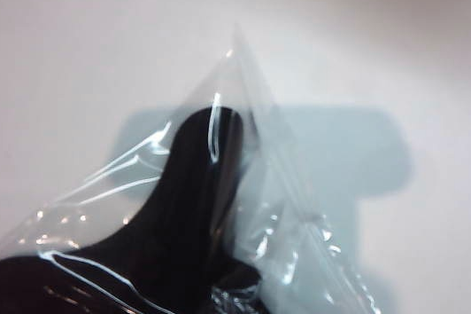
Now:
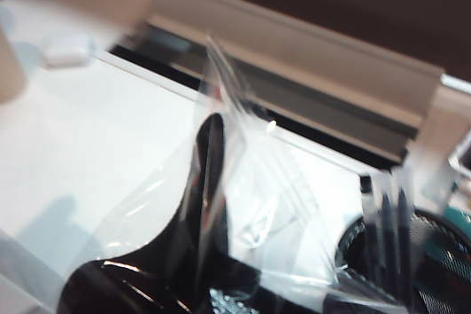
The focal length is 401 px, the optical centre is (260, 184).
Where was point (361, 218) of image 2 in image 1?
out of view
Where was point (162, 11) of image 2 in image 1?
out of view
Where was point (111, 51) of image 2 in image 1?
out of view
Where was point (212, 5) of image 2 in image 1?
out of view
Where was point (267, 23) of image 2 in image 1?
out of view
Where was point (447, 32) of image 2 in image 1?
out of view
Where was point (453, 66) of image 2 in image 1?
out of view
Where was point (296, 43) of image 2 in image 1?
out of view
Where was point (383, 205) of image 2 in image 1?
out of view
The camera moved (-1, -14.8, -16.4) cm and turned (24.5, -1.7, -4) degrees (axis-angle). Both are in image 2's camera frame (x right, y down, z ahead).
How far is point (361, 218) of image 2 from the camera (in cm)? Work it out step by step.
Match in image 1: out of view, so can't triangulate
Depth by eye ~ 25.9 cm
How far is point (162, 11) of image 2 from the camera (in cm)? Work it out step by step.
Match in image 1: out of view, so can't triangulate
Depth by eye ~ 52.0 cm
